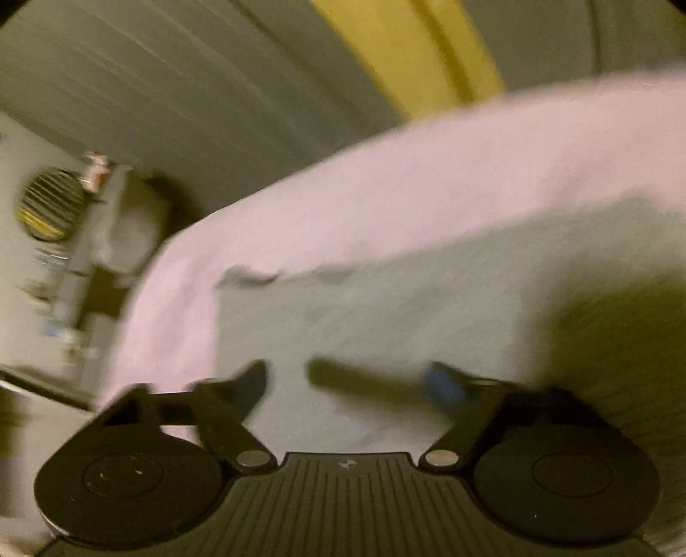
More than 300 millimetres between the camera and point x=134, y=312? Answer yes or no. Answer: Yes.
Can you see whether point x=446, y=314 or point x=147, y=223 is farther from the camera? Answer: Point x=147, y=223.
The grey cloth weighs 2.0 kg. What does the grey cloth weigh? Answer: 2.0 kg
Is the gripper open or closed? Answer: It is open.
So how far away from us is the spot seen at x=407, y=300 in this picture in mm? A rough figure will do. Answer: About 162 millimetres.
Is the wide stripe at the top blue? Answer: No, the wide stripe at the top is yellow.
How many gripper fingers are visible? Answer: Two gripper fingers are visible.
